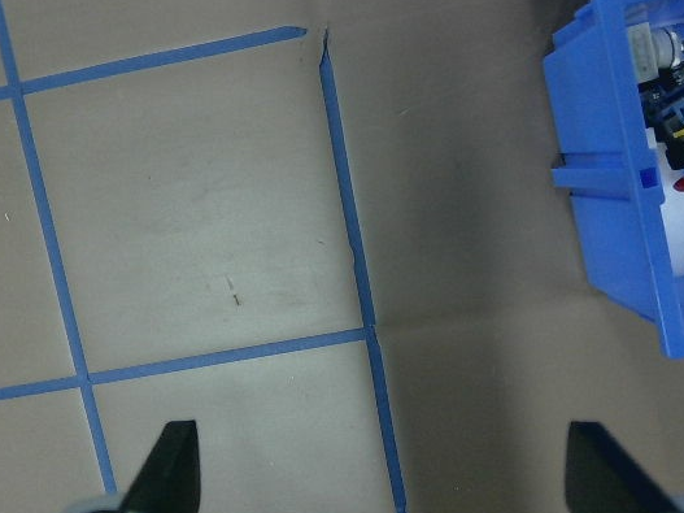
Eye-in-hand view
The point at column 479, row 83 is how far from the camera? Reply in plain English. -> Approximately 447 mm.
i need the depth for the point at column 109, row 9
Reply in plain English. -> Estimated at 444 mm.
Please compare the point at column 528, row 439 and the point at column 191, row 465 and say which is nearer to the camera. Reply in plain English. -> It looks like the point at column 191, row 465 is nearer.
Does the gap between the lens and the point at column 77, row 38 exceed 900 mm? Yes or no? -> No
From the camera's point of view, is the point at column 593, row 437 or the point at column 444, row 304 farther away? Reply in plain English. -> That's the point at column 444, row 304.
How far is the point at column 528, row 439 away from the point at column 444, row 304? Reply in plain English. -> That's roughly 130 mm.
Give me the direct distance from the point at column 593, row 437 to the point at column 109, row 9. Reply in plain English. -> Somewhere around 448 mm.
dist the point at column 191, row 465 to the point at column 479, row 83? Reply in plain English. -> They're about 382 mm apart.
